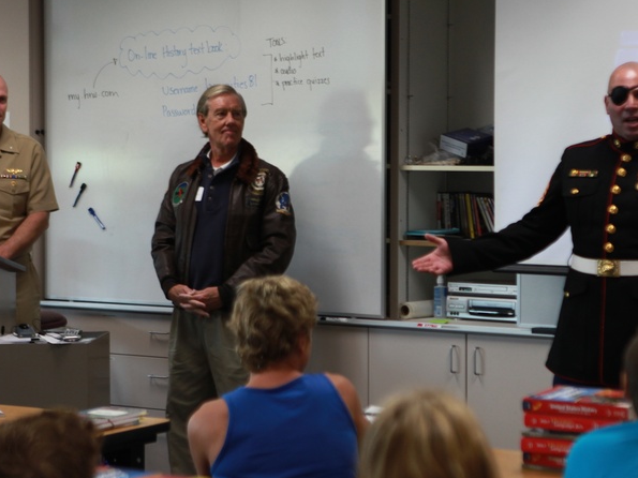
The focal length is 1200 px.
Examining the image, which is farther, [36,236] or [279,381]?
[36,236]

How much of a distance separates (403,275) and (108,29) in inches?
79.7

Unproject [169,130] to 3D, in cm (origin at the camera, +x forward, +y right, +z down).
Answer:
(610, -75, -55)

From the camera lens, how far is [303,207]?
580cm

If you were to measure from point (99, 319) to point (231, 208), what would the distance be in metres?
1.32

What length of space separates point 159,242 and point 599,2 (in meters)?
2.23

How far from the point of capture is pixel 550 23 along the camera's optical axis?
508 centimetres

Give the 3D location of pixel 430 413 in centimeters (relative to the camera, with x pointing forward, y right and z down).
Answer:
(155, 14, 22)

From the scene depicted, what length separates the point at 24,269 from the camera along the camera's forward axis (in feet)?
17.1

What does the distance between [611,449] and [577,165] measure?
6.51 feet

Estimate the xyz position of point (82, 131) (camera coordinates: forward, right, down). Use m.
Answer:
(6.35, -1.23, -0.56)

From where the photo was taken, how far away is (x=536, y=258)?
5.15m

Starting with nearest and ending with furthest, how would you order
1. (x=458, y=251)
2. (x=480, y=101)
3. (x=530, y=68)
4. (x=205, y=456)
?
(x=205, y=456) < (x=458, y=251) < (x=530, y=68) < (x=480, y=101)

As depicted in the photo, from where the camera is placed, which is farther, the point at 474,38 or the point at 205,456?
the point at 474,38

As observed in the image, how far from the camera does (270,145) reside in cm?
585

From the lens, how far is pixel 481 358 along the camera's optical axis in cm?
532

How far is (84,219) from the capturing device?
638cm

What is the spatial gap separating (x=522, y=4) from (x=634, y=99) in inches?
57.7

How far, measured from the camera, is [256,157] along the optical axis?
17.9ft

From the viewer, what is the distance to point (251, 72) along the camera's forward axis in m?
5.88

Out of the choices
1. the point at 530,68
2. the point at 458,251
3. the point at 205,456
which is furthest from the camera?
the point at 530,68

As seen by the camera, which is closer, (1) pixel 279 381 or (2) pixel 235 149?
(1) pixel 279 381

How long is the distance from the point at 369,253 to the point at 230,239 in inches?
27.6
